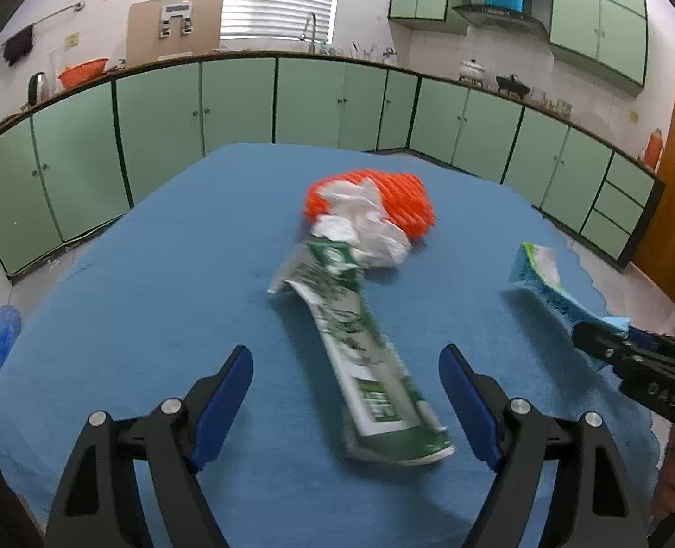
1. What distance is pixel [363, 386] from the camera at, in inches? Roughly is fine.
5 inches
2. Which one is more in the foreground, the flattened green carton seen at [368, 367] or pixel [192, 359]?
the flattened green carton seen at [368, 367]
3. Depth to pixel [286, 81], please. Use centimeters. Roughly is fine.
131 centimeters
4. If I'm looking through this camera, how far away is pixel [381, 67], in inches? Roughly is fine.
65 inches
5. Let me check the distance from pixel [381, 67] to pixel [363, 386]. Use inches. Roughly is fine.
86 inches
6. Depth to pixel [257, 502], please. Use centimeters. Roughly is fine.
9 centimeters
